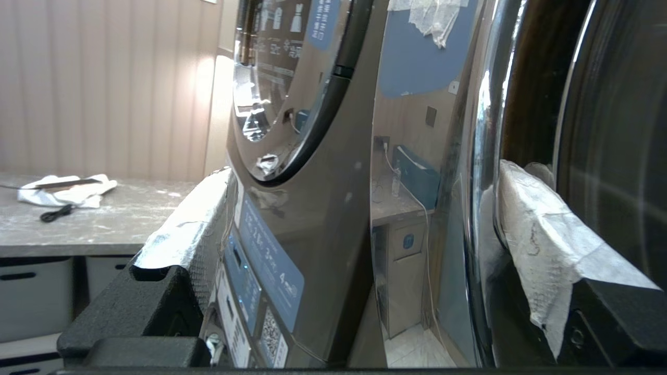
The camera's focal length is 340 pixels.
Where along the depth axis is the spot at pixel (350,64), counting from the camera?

0.37 meters

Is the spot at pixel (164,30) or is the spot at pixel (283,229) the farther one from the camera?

the spot at pixel (164,30)

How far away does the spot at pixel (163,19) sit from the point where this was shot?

1.23 meters

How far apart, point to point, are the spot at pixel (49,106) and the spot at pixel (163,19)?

0.51 meters

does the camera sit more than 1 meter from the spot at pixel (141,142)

yes

